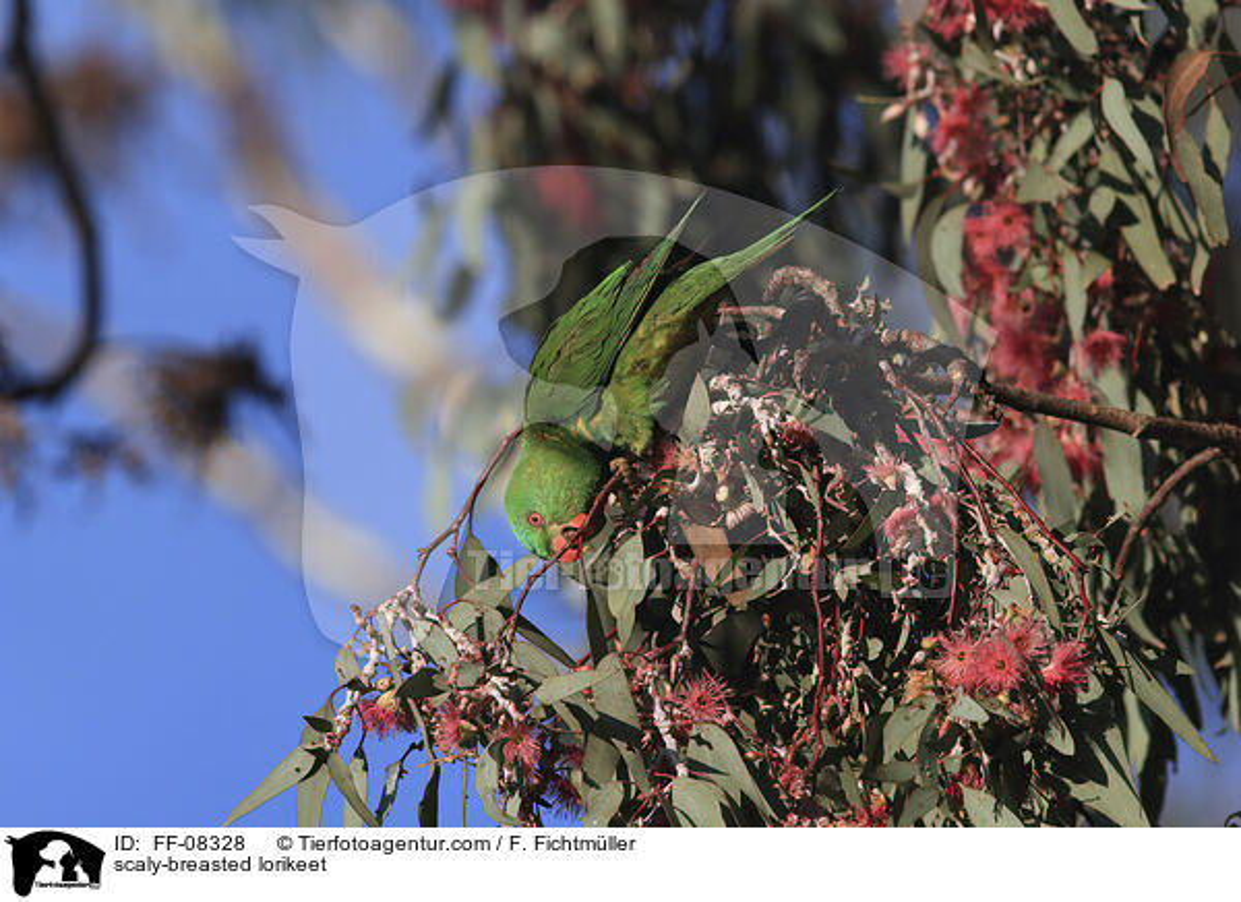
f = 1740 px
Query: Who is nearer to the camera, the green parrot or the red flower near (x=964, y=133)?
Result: the green parrot
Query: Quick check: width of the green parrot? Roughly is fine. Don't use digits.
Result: sixty-one millimetres
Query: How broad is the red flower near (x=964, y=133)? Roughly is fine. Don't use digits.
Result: thirty-one millimetres
